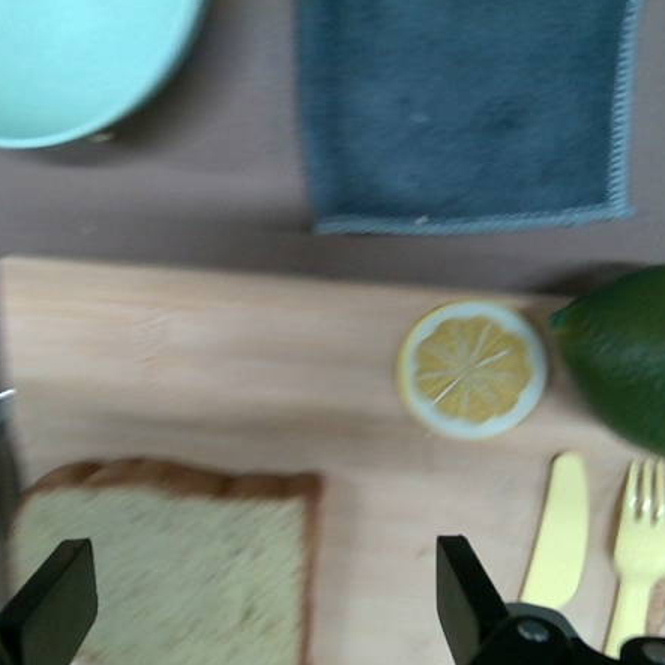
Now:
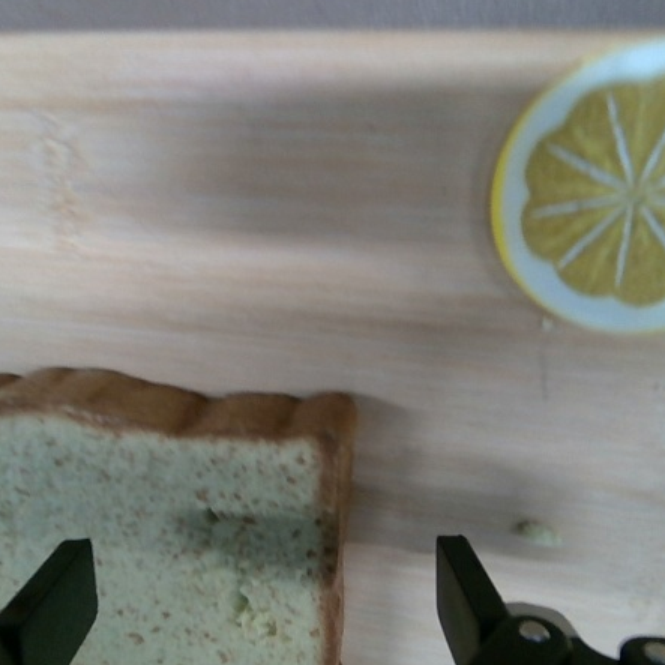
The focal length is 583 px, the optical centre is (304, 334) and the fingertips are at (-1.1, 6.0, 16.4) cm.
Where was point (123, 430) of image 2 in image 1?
[183, 496]
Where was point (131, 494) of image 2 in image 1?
[180, 539]
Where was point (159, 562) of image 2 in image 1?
[193, 587]
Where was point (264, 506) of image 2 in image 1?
[269, 543]
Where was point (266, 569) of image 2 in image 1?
[266, 585]
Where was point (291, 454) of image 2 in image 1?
[289, 508]
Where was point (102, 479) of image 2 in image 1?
[162, 530]
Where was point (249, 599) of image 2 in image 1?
[254, 608]
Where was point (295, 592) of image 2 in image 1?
[284, 600]
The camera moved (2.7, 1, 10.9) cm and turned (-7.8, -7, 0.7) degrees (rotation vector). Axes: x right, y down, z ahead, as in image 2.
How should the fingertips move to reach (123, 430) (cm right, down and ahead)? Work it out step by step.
In image 1: (183, 496)
Lens distortion: small
Without the rotation = (183, 496) rotated by (7.8, 7, -0.7) degrees = (260, 412)
Disparity in x = 260 - 123 = 137 px
Pixels from centre = 260 - 304 = -44 px
Depth = (focal length * move right - pixels from centre * move ahead) / disparity = (583 * 2.7 - (-44) * 10.9) / 137 = (1574.1 - (-479.6)) / 137 = 2053.7 / 137 = 15.0 cm
Right of the camera = (x - centre x) * depth / focal length = (123 - 304) * 15.0 / 583 = -4.7 cm
Down from the camera = (y - centre y) * depth / focal length = (430 - 334) * 15.0 / 583 = 2.5 cm
Offset = (right, down, depth) - fingertips = (-4.7, 2.5, 15.0) - (-1.1, 6.0, 16.4) = (-3.6, -3.5, -1.4) cm
Between the fingers? no
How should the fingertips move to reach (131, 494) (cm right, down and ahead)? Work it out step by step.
In image 1: (180, 539)
Lens distortion: small
Without the rotation = (180, 539) rotated by (7.8, 7, -0.7) degrees = (258, 452)
Disparity in x = 258 - 131 = 127 px
Pixels from centre = 258 - 304 = -46 px
Depth = (focal length * move right - pixels from centre * move ahead) / disparity = (583 * 2.7 - (-46) * 10.9) / 127 = (1574.1 - (-501.4)) / 127 = 2075.5 / 127 = 16.3 cm
Right of the camera = (x - centre x) * depth / focal length = (131 - 304) * 16.3 / 583 = -4.8 cm
Down from the camera = (y - centre y) * depth / focal length = (494 - 334) * 16.3 / 583 = 4.5 cm
Offset = (right, down, depth) - fingertips = (-4.8, 4.5, 16.3) - (-1.1, 6.0, 16.4) = (-3.7, -1.5, -0.1) cm
Between the fingers? maybe
